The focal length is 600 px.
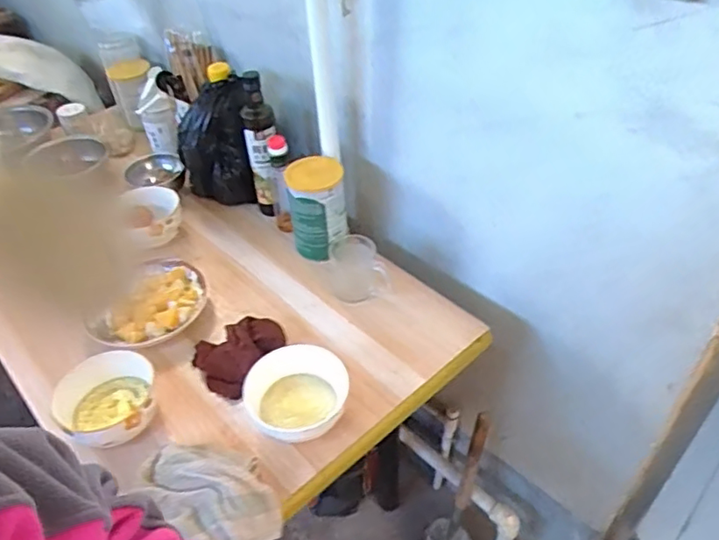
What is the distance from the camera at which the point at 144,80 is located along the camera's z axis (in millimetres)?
1200

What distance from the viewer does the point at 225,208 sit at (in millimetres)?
1165

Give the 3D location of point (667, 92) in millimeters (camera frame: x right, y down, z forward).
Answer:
(349, -201, 678)

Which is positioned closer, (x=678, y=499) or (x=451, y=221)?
(x=451, y=221)

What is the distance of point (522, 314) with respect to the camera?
1.008 m

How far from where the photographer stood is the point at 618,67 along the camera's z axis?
0.706m

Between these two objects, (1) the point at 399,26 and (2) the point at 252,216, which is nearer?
(1) the point at 399,26

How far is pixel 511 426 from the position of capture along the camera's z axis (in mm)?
1178

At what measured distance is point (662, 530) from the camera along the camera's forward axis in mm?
1364

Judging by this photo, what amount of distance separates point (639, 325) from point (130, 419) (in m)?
0.702

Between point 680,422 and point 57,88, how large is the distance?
4.629ft

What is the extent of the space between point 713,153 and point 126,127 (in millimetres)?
1062

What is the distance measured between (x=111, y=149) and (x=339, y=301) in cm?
60.7

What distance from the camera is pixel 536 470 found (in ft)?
3.894

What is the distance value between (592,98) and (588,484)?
28.33 inches

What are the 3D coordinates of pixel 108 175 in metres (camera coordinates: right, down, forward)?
(-0.524, -0.196, 1.241)

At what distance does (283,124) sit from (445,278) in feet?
1.330

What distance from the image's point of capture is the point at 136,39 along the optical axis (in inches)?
52.10

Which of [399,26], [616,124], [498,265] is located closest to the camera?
[616,124]

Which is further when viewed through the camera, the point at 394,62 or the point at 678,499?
the point at 678,499

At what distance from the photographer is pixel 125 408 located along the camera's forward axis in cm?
82.2

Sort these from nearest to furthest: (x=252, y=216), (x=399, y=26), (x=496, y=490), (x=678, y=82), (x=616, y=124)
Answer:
(x=678, y=82) → (x=616, y=124) → (x=399, y=26) → (x=252, y=216) → (x=496, y=490)

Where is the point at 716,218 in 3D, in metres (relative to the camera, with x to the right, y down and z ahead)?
(0.407, -0.058, 0.682)
